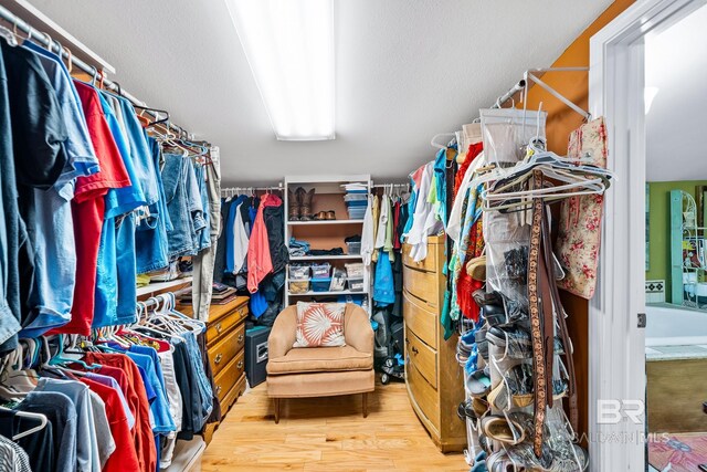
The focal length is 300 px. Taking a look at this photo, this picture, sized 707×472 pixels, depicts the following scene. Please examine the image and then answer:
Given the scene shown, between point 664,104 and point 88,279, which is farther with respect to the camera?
point 664,104

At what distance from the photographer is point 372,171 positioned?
2902 mm

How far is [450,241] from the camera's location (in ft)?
5.98

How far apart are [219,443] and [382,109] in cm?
238

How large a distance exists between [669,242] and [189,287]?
4.12 m

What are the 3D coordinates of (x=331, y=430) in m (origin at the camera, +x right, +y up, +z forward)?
(-0.15, -1.38, 2.15)

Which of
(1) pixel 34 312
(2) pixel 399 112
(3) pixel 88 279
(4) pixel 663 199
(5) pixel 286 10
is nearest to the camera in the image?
(1) pixel 34 312

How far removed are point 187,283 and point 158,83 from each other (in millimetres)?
1130

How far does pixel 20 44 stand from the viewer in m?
0.72

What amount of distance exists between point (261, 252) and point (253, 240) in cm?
14

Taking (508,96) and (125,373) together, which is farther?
(508,96)

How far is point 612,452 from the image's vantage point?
1047 millimetres

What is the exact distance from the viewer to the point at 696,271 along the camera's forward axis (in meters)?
2.78

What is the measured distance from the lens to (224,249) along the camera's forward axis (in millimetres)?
2949

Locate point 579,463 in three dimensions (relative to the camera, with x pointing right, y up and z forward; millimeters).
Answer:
(770, -775, 1033)

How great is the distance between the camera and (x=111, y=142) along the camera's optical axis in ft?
2.77

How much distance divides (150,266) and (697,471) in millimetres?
2760

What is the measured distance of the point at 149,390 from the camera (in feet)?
3.88

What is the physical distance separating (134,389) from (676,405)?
9.27ft

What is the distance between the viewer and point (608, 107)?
40.1 inches

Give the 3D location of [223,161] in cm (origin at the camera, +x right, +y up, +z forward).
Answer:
(-108, 62, 253)

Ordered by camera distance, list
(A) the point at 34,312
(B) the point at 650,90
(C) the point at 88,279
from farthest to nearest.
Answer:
(B) the point at 650,90
(C) the point at 88,279
(A) the point at 34,312
